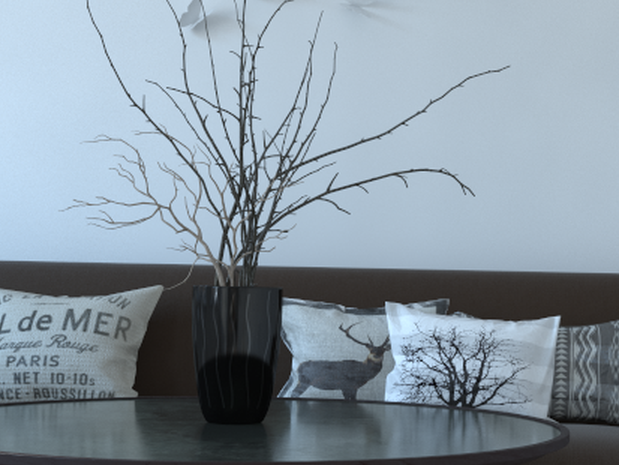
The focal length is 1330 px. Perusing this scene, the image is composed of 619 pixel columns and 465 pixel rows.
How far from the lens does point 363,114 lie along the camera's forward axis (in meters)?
3.96

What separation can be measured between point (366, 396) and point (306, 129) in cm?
94

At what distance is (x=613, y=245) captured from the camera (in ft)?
12.6

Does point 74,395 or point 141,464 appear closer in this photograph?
point 141,464

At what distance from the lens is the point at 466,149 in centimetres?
391

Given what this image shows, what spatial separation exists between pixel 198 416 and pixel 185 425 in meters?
0.19

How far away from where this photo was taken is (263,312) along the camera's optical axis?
8.56 ft

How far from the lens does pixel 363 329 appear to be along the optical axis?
11.3 feet

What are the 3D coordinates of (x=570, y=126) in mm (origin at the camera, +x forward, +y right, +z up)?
(3873, 769, 312)

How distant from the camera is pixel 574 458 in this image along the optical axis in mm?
2911

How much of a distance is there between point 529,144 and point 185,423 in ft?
5.46

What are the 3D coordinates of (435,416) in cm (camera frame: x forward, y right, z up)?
(286, 27, -40)

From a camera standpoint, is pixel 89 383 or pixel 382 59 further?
pixel 382 59

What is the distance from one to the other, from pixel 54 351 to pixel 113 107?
0.87 meters

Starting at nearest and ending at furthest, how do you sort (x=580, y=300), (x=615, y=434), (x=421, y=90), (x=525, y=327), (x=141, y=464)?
(x=141, y=464), (x=615, y=434), (x=525, y=327), (x=580, y=300), (x=421, y=90)

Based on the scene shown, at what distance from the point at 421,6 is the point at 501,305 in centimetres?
95

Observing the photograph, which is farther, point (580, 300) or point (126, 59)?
point (126, 59)

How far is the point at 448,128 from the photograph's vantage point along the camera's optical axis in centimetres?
392

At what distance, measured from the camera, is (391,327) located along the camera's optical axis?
341cm

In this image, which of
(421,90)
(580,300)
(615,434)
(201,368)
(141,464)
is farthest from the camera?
(421,90)

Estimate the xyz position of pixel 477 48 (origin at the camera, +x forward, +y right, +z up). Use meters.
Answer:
(3.92, 0.50, 0.54)

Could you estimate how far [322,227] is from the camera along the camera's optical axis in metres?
3.96

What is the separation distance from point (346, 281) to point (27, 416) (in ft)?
3.91
